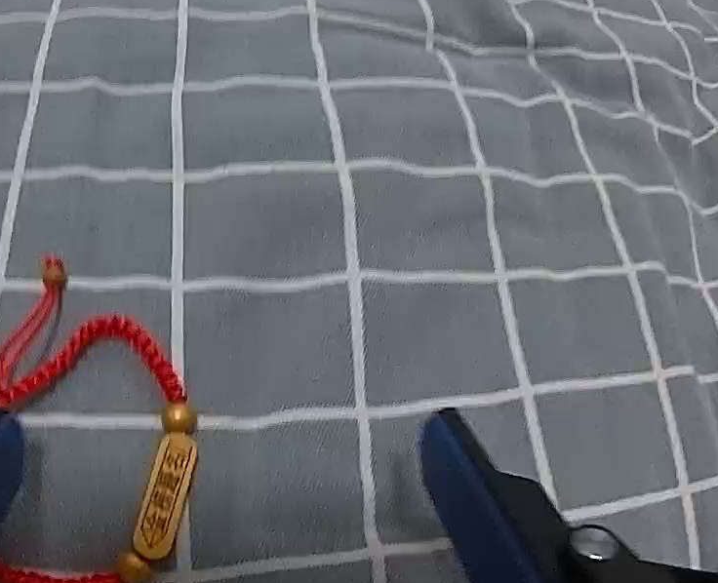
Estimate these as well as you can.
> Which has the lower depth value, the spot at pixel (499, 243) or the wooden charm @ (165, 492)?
The wooden charm @ (165, 492)
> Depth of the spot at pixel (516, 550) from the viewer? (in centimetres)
Roughly 8.2 cm
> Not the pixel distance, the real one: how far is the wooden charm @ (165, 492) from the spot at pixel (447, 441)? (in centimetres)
Roughly 6.0 cm
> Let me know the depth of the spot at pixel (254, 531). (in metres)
Roughly 0.128 m
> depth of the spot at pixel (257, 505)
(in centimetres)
Roughly 13.2 cm
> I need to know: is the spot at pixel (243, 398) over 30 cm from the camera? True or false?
False
